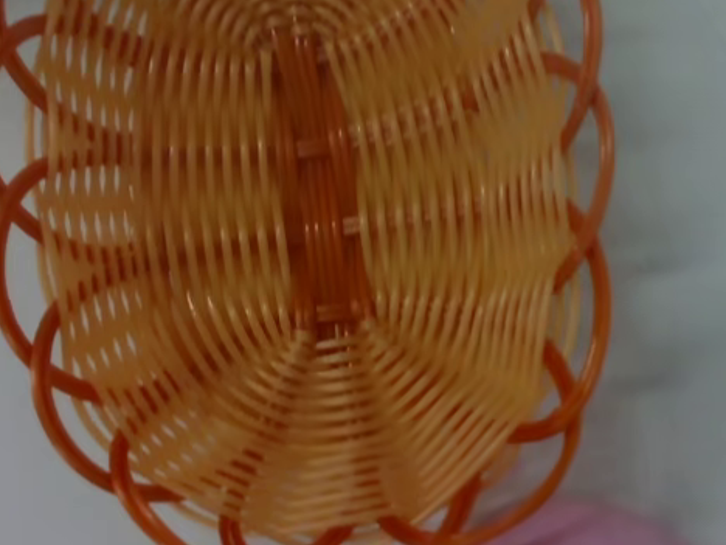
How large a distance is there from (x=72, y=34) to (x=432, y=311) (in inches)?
3.99

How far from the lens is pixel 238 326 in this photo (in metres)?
0.213

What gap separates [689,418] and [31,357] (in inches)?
5.54

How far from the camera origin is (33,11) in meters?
0.245

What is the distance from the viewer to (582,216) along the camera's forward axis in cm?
19.1

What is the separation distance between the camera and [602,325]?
0.181m

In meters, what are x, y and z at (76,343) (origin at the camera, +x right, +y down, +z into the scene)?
(-0.058, 0.014, 0.194)

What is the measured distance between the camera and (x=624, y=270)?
0.722 feet

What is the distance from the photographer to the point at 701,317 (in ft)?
0.710

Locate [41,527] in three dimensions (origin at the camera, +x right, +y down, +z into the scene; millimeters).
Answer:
(-71, 57, 216)

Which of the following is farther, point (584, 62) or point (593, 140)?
point (593, 140)

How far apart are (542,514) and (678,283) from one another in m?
0.065

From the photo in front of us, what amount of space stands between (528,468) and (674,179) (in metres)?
0.077

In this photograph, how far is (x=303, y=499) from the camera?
194 mm

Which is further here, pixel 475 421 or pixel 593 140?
pixel 593 140

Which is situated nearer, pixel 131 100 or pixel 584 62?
pixel 584 62

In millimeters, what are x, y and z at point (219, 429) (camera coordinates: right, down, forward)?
(-31, 34, 204)

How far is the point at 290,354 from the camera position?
0.697ft

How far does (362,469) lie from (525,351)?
0.042 metres

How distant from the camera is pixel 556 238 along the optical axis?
195 millimetres

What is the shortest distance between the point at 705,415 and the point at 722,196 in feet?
0.172
